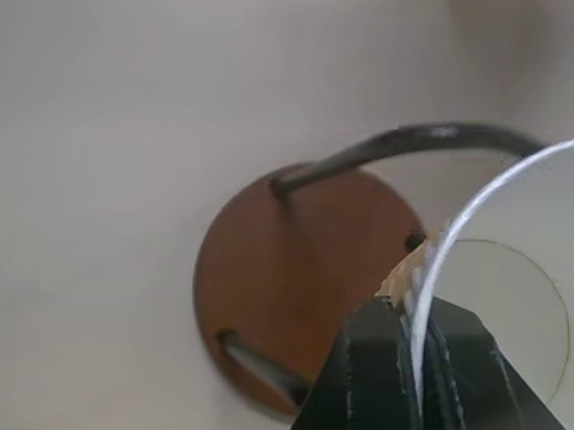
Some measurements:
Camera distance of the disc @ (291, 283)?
Approx. 25.7 centimetres.

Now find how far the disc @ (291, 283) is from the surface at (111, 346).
Approx. 7.4 centimetres.

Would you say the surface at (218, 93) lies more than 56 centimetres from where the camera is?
No.

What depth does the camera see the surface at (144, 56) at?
Approx. 25.7 centimetres.

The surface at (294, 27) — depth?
Approx. 27.3 centimetres.

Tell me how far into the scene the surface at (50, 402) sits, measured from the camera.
Approx. 23.7 centimetres.

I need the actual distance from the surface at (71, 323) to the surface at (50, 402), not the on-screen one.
Approx. 3.0 centimetres.

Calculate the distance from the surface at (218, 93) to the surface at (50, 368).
Approx. 12.4 centimetres.

